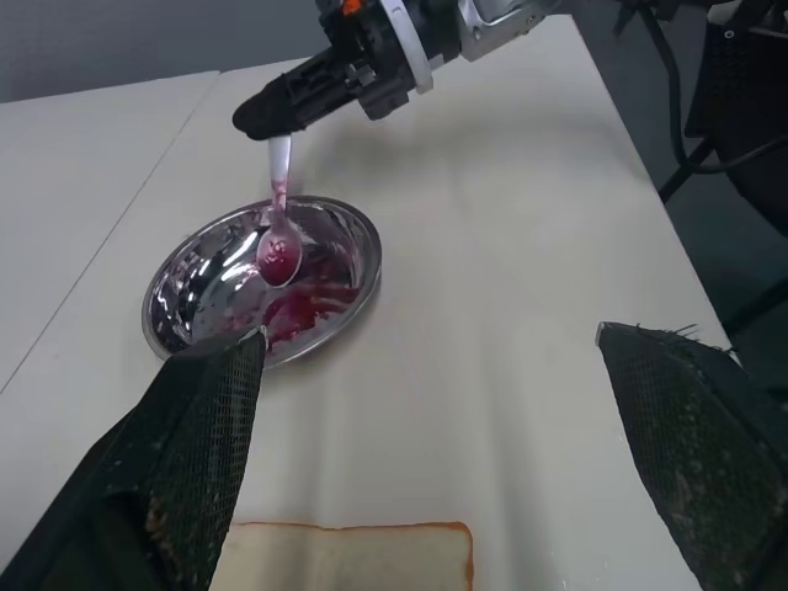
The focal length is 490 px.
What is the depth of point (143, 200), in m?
0.41
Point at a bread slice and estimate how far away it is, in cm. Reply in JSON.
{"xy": [344, 557], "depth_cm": 18.5}
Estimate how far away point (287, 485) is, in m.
0.21
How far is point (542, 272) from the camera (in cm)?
26.8
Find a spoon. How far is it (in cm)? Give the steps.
Location: (277, 216)
Edges: (279, 137), (279, 287)
Size in the image = 287 − 137 = 150 px
Actual size ≈ 9.2 cm
Depth = focal length × actual size / size in the image = 490 × 9.2 / 150 = 30.1 cm
